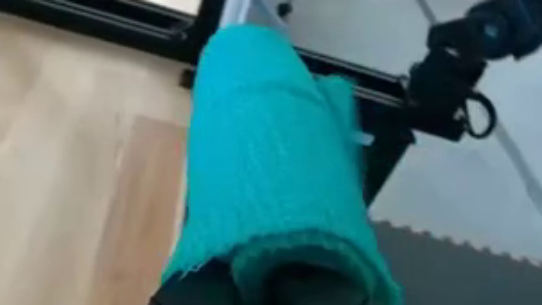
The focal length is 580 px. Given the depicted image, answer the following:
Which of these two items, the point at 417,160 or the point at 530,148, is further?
the point at 530,148

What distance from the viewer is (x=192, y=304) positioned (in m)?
0.072

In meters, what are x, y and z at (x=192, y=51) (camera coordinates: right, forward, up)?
(-0.078, 0.569, 0.100)

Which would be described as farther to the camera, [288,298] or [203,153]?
[203,153]

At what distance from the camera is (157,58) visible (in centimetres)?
57.0

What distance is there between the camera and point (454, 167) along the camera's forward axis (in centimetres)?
226.4

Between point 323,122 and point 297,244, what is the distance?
4.0 cm

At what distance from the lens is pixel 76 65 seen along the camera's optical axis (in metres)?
0.511

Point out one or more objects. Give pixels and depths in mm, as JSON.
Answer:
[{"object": "bandage", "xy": [270, 158], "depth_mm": 104}]

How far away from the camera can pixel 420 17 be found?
3.412 m

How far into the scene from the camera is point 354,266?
0.291 feet

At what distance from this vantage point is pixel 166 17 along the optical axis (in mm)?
603

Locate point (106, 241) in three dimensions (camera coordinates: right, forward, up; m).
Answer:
(-0.107, 0.367, -0.058)

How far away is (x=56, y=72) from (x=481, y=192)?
194.5 centimetres

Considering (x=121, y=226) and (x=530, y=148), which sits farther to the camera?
(x=530, y=148)

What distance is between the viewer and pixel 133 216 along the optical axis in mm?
393

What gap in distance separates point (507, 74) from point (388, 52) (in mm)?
767

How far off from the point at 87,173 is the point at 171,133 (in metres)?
0.094
